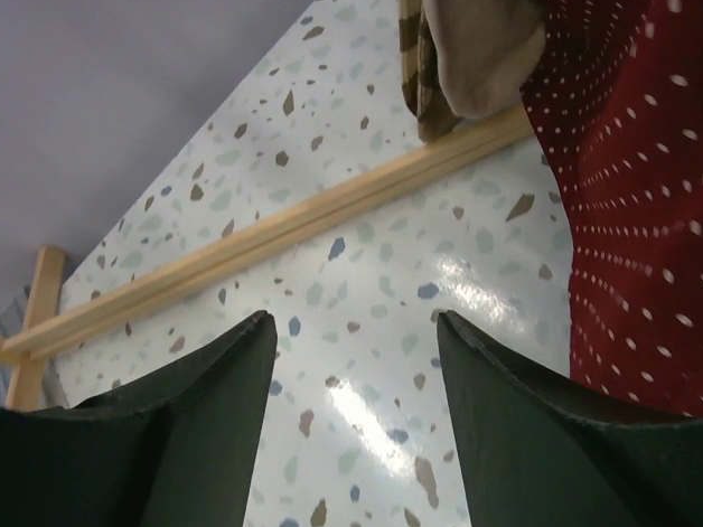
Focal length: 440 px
The brown-and-tan socks at (422, 72) sits 0.275 m from the camera.
Seen from the camera, the pale wooden rail at (283, 233) lies at a depth of 0.373 m.
From where the picture was taken, the surface at (390, 388) is about 0.313 m away.
Measured point to point, the surface at (390, 388) and the surface at (3, 245) are 0.470 m apart.
As the crow flies, the brown-and-tan socks at (422, 72) to the pale wooden rail at (283, 233) is 0.170 m.
In this image, the depth of the surface at (546, 497) is roughly 0.065 m.
